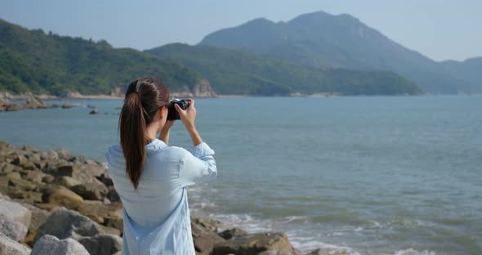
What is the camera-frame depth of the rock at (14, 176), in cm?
1293.4
